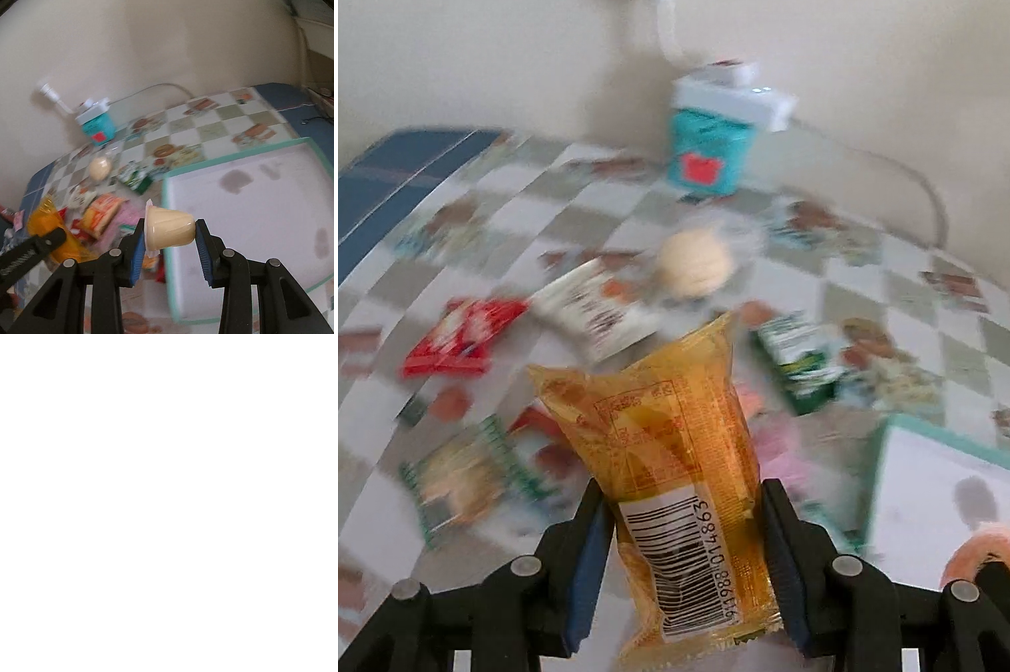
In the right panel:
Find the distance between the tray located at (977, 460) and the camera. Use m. 0.262m
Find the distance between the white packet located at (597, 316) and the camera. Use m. 0.286m
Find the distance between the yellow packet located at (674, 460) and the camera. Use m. 0.101m
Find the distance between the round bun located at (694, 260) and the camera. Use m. 0.301m
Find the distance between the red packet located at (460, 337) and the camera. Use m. 0.241m
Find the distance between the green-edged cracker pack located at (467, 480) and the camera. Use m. 0.211m
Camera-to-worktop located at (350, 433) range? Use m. 0.232m
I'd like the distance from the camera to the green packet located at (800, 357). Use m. 0.279m
